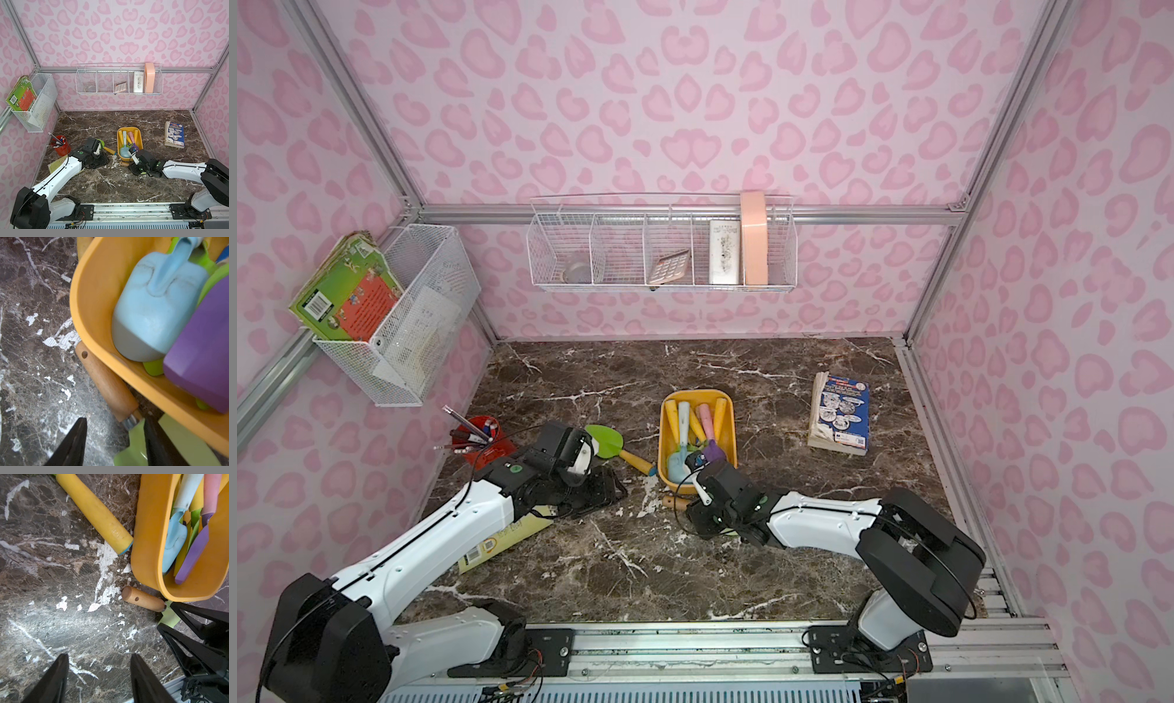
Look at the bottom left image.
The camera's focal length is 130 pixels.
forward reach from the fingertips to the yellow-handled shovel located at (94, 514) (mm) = 92
